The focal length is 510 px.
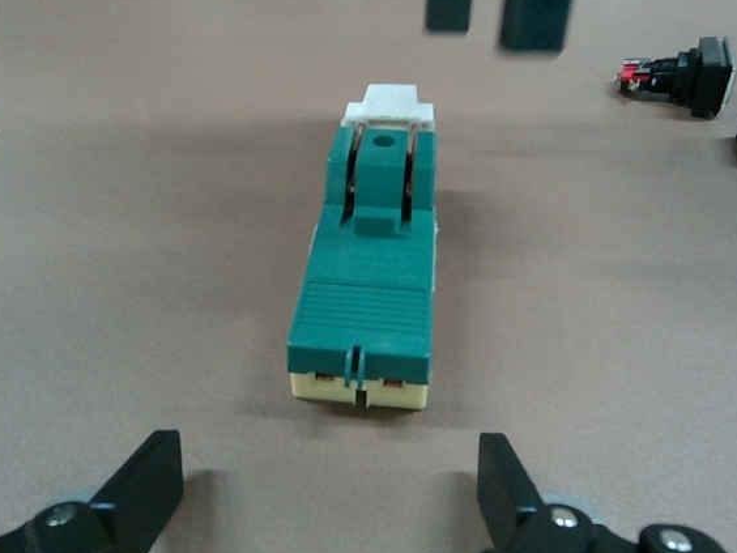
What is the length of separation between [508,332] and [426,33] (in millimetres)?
322

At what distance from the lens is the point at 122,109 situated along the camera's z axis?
320 mm

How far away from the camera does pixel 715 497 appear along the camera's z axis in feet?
0.480

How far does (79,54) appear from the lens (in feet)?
1.266

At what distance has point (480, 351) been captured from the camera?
183 millimetres

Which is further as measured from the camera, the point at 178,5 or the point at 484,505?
the point at 178,5

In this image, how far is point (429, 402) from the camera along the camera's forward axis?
6.61 inches

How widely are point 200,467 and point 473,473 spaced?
0.268 ft

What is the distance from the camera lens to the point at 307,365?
0.502ft

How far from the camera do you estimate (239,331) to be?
190 millimetres

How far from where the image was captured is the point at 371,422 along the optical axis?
16.2 cm

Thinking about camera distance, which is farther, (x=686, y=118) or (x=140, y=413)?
(x=686, y=118)

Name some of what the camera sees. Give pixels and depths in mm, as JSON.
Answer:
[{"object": "white lever", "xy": [388, 105], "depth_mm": 215}, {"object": "switch", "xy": [366, 279], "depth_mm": 166}]

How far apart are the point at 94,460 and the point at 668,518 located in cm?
16.8

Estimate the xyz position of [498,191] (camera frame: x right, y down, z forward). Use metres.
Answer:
(0.066, -0.043, 0.257)

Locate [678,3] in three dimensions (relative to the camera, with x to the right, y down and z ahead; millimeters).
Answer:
(297, -262, 481)

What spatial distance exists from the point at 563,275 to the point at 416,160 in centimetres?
8.1

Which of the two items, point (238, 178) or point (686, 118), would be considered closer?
point (238, 178)
